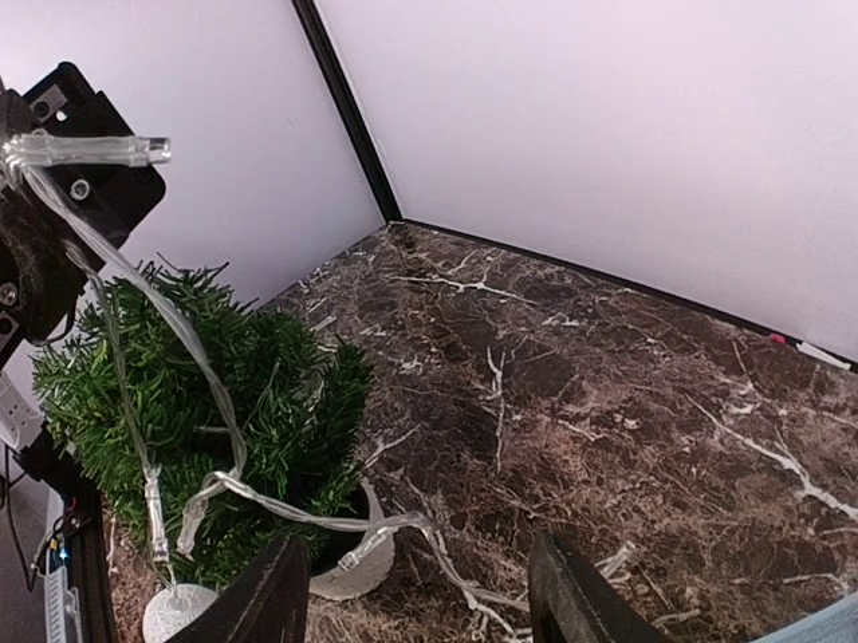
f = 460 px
> If the foliage @ [299, 394] were pushed straight toward the white ball @ [170, 612], which way would it move from the camera's view, right or left?
left
> To set a block down between the white ball @ [170, 612] and the foliage @ [299, 394] in the image, which side of the foliage @ [299, 394] should it go on, left or right?
left
